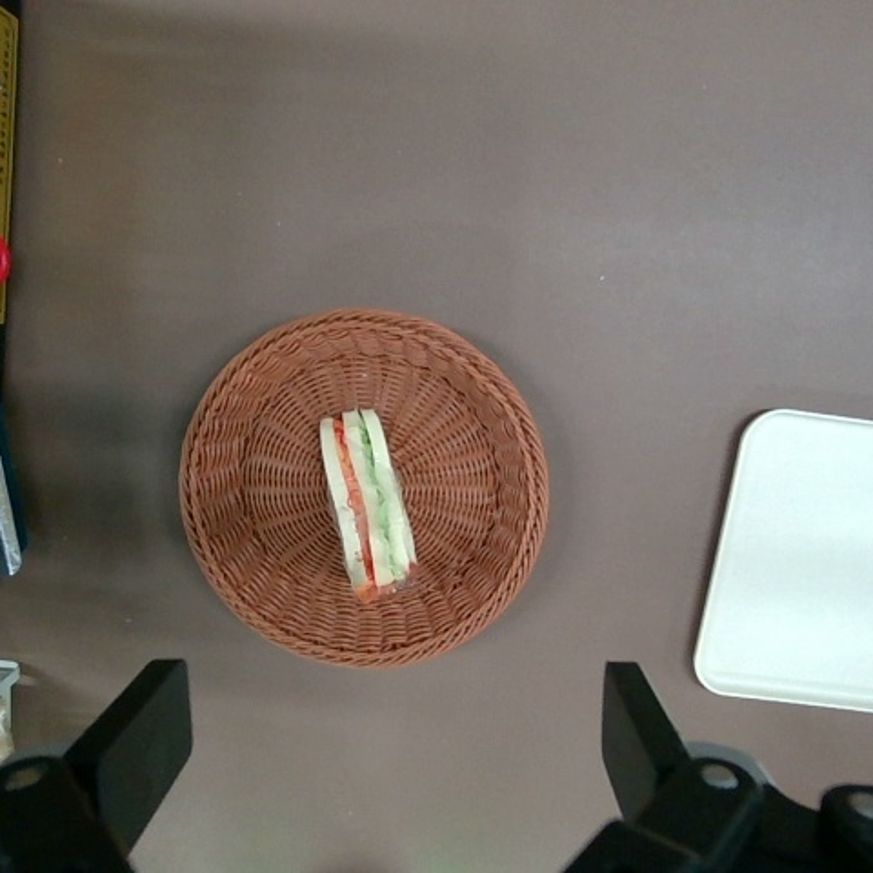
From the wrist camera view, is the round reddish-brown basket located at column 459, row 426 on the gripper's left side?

no

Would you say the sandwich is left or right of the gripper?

left

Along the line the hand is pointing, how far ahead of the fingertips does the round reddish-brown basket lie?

about 42.7 cm

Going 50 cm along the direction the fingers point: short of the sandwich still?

no

